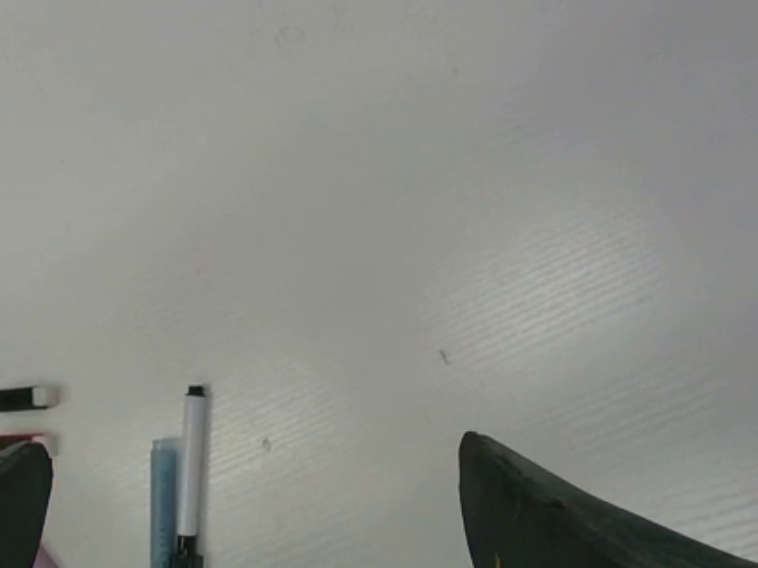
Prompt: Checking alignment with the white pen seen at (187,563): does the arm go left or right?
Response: Left, as far as I can tell.

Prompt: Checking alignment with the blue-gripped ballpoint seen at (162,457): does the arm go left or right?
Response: Left, as far as I can tell.

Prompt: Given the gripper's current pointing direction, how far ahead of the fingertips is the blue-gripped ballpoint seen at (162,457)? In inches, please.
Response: I'd say 4.1 inches.

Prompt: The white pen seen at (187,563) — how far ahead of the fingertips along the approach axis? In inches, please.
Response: Still 2.4 inches.

